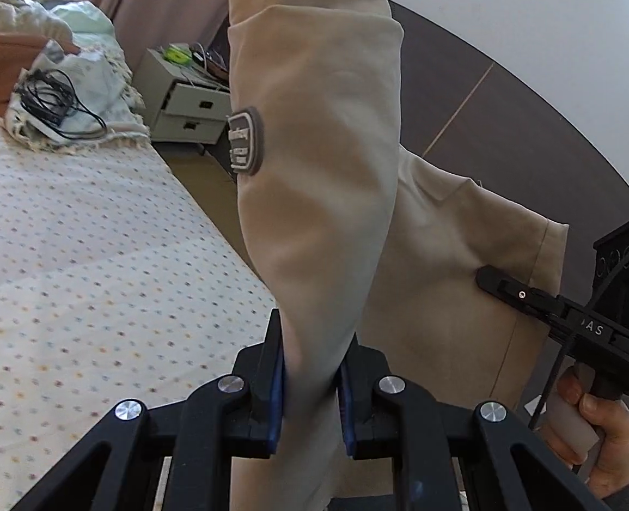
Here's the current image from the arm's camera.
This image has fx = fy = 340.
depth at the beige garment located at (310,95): 3.1 inches.
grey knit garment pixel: Can't see any grey knit garment.
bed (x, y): (37,236)
